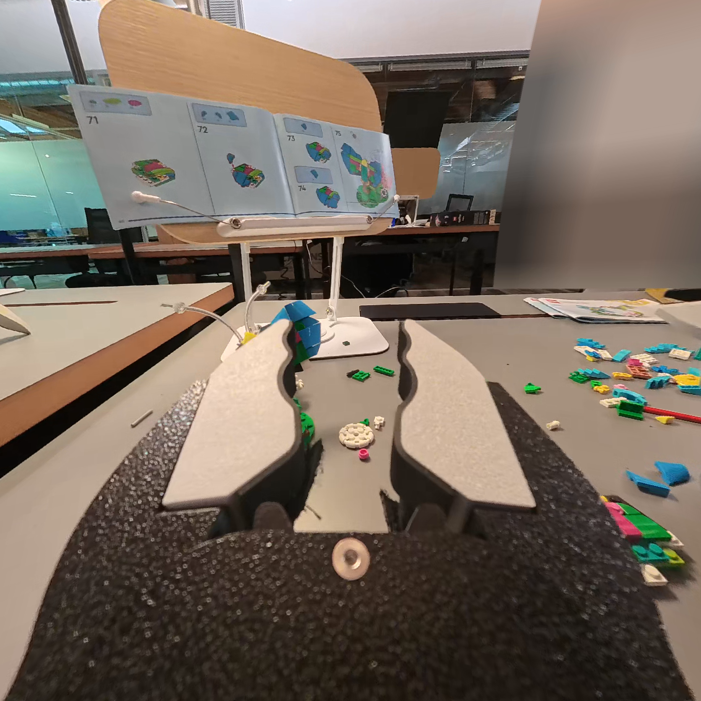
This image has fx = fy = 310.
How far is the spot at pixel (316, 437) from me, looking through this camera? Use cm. Estimated at 25.5 cm.
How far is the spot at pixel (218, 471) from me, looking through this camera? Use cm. Estimated at 6.7 cm.
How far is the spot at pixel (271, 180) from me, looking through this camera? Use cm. Estimated at 36.5 cm.
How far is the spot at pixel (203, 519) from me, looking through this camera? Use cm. Estimated at 5.8 cm.
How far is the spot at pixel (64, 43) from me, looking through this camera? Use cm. Estimated at 130.8 cm.
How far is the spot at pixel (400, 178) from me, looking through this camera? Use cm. Estimated at 157.0 cm.
